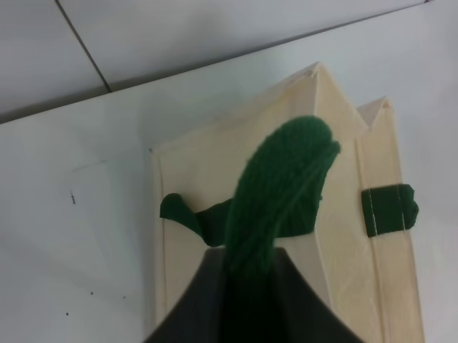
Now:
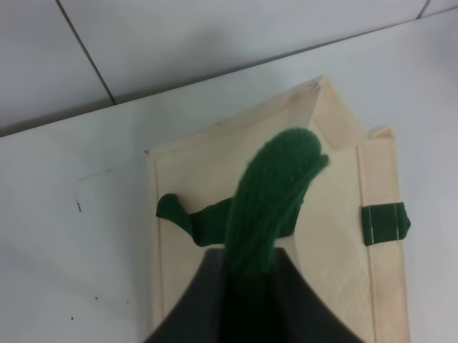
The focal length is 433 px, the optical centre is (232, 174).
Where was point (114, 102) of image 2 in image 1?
[109, 89]
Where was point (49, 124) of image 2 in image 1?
[42, 113]
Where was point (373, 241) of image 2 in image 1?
[377, 232]
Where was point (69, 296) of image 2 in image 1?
[66, 290]
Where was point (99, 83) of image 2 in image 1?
[94, 71]
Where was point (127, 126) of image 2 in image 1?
[123, 115]
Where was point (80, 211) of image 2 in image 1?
[75, 203]
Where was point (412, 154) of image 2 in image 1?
[416, 143]
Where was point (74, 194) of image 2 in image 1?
[69, 186]
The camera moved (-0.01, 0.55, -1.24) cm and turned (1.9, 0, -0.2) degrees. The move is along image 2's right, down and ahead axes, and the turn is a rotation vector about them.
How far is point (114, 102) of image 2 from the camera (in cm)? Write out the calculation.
Same point in image 1: (109, 89)
Lens distortion: small
Corrected for the turn = (109, 89) rotated by (-1.9, 0, 0.2) degrees = (110, 103)
Shift in x = 110 - 114 = -4 px, too small to triangulate
Estimated depth: about 51.6 cm
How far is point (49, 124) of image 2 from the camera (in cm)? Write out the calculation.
Same point in image 1: (42, 113)
Lens distortion: small
Corrected for the turn = (42, 113) rotated by (-1.9, 0, 0.2) degrees = (43, 127)
Shift in x = 43 - 49 = -6 px, too small to triangulate
Estimated depth: about 50.2 cm
